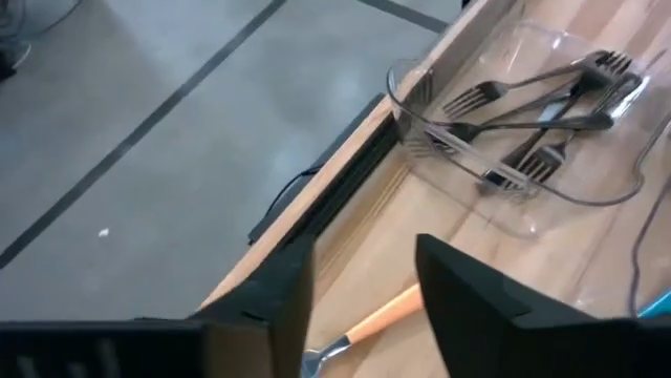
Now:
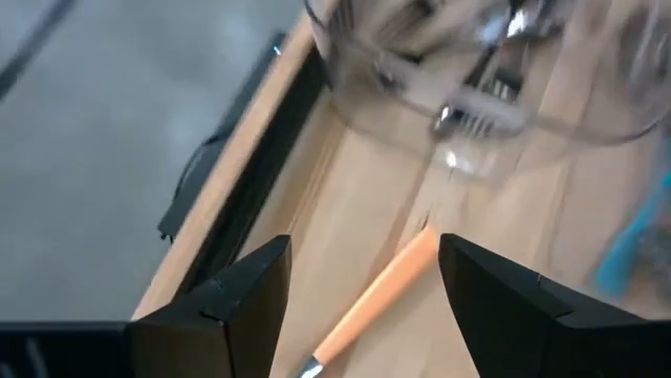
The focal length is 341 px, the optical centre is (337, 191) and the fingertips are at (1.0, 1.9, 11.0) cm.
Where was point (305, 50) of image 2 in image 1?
[388, 115]
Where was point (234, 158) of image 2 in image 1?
[319, 183]
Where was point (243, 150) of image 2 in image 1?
[327, 179]
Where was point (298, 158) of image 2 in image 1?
[367, 190]
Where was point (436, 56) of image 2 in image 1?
[494, 131]
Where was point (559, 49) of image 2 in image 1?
[608, 139]
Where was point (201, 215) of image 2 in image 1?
[279, 228]
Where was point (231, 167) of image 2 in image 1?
[312, 192]
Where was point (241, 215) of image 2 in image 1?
[313, 226]
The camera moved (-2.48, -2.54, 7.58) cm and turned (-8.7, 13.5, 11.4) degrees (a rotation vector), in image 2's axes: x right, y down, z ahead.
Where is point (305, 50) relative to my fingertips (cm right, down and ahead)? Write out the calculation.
In image 1: (388, 115)
Lens distortion: small
Corrected for the turn = (388, 115) rotated by (8.7, -13.5, -11.4) degrees = (286, 58)
Disparity in x = 286 − 305 = -19 px
Pixels from centre = 286 − 337 = -51 px
Depth = (focal length × move right − pixels from centre × move ahead) ÷ disparity = (341 × (-2.48) − (-51) × 7.58) ÷ (-19) = (-845.68 − (-386.58)) ÷ (-19) = -459.1 ÷ (-19) = 24.2 cm
Right of the camera = (x − centre x) × depth ÷ focal length = (305 − 337) × 24.2 ÷ 341 = -2.3 cm
Down from the camera = (y − centre y) × depth ÷ focal length = (50 − 191) × 24.2 ÷ 341 = -10.0 cm
Offset = (right, down, depth) − fingertips = (-2.3, -10.0, 24.2) − (1.0, 1.9, 11.0) = (-3.3, -11.9, 13.2) cm
If I closed now, would that point be between the fingertips? no
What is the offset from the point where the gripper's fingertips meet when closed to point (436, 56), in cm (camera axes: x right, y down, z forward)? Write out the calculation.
In image 1: (494, 131)
Lens distortion: small
Corrected for the turn = (494, 131) rotated by (8.7, -13.5, -11.4) degrees = (390, 61)
Disparity in x = 390 − 436 = -46 px
Pixels from centre = 390 − 337 = 53 px
Depth = (focal length × move right − pixels from centre × move ahead) ÷ disparity = (341 × (-2.48) − 53 × 7.58) ÷ (-46) = (-845.68 − 401.74) ÷ (-46) = -1247.42 ÷ (-46) = 27.1 cm
Right of the camera ≈ 8.0 cm
Down from the camera ≈ -10.9 cm
Offset = (right, down, depth) − fingertips = (8.0, -10.9, 27.1) − (1.0, 1.9, 11.0) = (7.0, -12.8, 16.1) cm
If I closed now, would that point be between the fingertips? no
